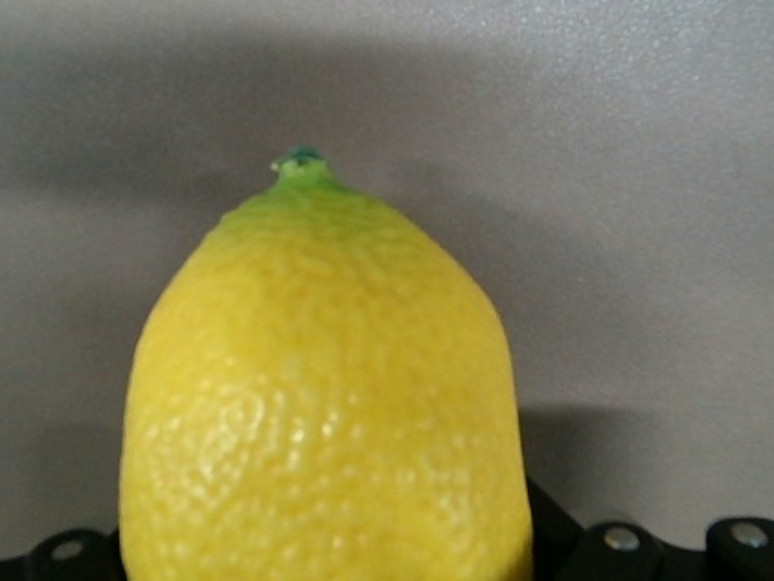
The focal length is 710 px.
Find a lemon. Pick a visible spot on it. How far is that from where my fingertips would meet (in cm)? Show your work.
Where the fingertips would meet: pixel (363, 456), depth ~ 16.4 cm
Lemon: pixel (322, 471), depth ~ 8.1 cm
Ahead = object depth - fingertip depth = 8.1 - 16.4 = -8.3 cm
Right of the fingertips ~ 0.1 cm
Down from the fingertips ~ -2.9 cm
Distance = sqrt(ahead**2 + right**2 + down**2) = sqrt((-8.3)**2 + 0.1**2 + (-2.9)**2) = 8.8 cm
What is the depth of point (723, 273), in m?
0.14
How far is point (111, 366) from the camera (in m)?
0.15
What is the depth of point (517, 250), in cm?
14.2
